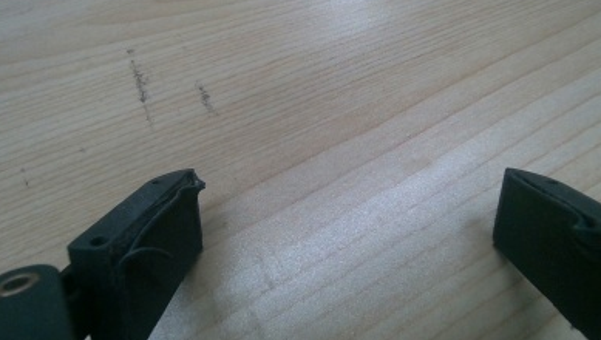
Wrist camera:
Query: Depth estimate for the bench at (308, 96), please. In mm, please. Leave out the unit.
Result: 124
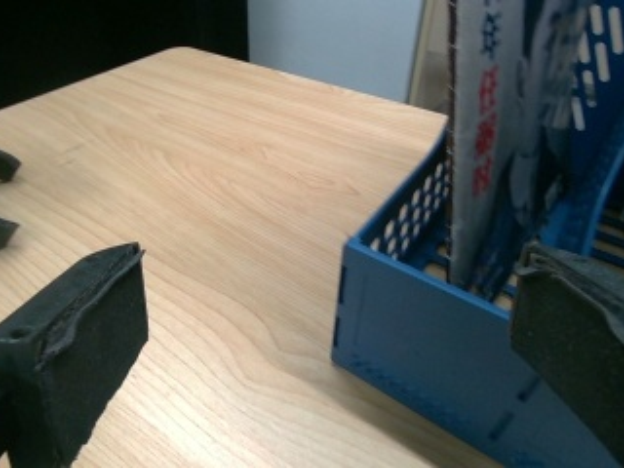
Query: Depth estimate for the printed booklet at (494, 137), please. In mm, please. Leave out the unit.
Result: 192
